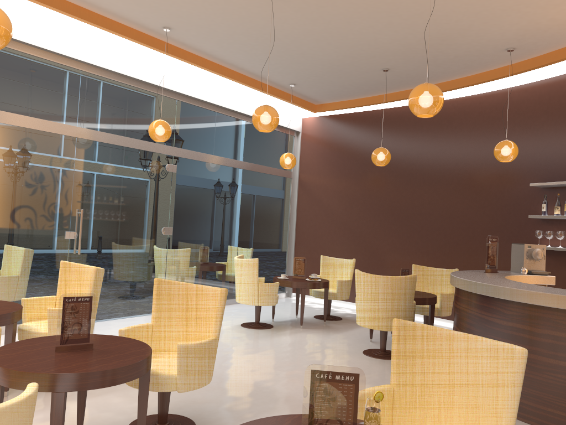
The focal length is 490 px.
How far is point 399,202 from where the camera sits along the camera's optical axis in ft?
29.1

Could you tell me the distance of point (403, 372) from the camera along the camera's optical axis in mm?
2584

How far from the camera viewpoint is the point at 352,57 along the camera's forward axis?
7153 millimetres

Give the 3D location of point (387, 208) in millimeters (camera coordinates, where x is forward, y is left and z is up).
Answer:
(9046, -1933, 66)

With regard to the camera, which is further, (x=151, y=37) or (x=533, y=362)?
(x=151, y=37)

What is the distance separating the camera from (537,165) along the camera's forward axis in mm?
7033

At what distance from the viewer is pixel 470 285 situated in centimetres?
432

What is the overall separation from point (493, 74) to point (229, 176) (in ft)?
15.1

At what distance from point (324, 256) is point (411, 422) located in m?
6.02

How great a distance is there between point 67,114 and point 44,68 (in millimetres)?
608

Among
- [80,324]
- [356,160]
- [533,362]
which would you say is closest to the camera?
[80,324]

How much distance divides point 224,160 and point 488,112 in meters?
4.44

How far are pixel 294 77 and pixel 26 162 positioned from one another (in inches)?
172

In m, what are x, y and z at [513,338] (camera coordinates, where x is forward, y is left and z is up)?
(3.88, -1.82, -0.99)

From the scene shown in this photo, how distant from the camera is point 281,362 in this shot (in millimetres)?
5354

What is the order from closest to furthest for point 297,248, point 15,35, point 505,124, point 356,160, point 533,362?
1. point 533,362
2. point 15,35
3. point 505,124
4. point 356,160
5. point 297,248

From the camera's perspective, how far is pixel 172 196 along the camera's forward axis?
782 cm

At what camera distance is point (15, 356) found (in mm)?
2706

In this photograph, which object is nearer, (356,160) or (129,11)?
(129,11)

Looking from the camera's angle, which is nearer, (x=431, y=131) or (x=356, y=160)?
(x=431, y=131)

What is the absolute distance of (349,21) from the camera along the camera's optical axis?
5.95m

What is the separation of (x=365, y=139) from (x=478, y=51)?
3.11 metres

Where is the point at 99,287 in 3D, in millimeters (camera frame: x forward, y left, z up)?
(4484, 1676, -685)
